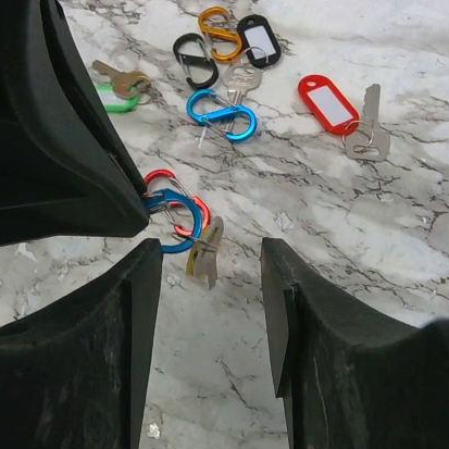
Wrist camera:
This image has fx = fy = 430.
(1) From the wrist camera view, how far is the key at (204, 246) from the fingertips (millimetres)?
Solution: approx. 87 mm
